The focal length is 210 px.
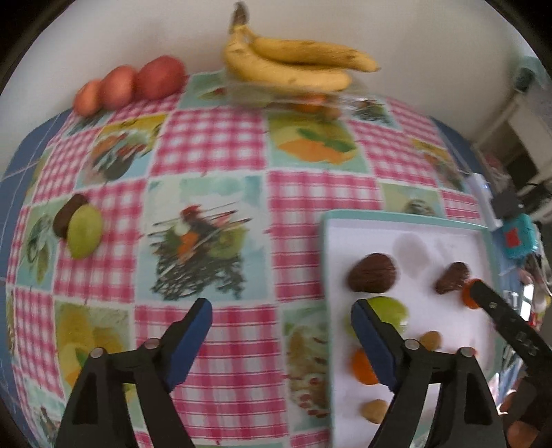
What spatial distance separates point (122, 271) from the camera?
5.96 inches

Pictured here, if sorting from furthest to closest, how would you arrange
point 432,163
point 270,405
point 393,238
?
1. point 432,163
2. point 393,238
3. point 270,405

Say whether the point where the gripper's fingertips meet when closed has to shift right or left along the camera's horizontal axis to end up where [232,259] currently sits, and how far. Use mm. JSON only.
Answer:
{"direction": "left", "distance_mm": 39}

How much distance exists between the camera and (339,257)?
183mm

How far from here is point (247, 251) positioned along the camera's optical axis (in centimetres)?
17.7

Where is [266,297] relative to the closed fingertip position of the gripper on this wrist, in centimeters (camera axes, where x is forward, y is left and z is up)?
(3.6, 1.0, -1.0)

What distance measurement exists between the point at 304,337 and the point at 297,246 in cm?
7.9

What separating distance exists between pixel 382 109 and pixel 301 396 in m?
0.442

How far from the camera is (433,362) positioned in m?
0.055

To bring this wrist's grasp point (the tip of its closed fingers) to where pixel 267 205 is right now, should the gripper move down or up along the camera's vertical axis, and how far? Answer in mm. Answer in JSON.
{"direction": "up", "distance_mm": 68}

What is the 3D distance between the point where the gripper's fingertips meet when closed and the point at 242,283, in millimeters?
47

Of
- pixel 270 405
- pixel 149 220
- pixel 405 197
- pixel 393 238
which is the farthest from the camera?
pixel 405 197

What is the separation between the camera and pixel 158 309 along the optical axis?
5.81 inches

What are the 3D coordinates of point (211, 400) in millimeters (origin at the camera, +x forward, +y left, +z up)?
(129, 55, -127)

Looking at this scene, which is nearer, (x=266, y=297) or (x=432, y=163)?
(x=266, y=297)

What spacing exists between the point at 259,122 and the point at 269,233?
5.77 inches

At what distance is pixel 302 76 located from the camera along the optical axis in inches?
7.39

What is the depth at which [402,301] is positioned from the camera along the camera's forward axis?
178 mm

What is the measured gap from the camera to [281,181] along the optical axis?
200mm

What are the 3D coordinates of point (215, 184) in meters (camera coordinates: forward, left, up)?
(0.190, 0.061, 0.055)

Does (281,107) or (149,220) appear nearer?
(149,220)

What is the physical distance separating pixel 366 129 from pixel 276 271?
25.0cm

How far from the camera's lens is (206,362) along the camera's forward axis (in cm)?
14.1

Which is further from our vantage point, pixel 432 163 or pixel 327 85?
pixel 432 163

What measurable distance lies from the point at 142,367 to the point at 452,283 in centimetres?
26.4

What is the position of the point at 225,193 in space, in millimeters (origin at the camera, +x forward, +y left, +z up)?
(189, 50, 45)

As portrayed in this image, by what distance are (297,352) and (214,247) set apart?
111mm
